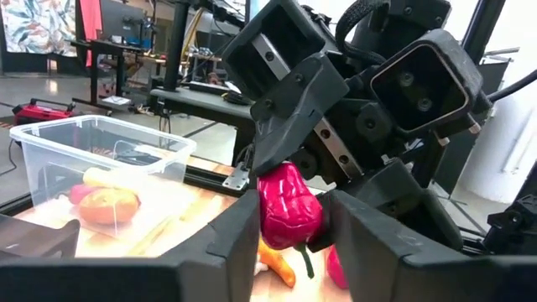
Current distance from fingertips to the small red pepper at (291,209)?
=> 0.5 inches
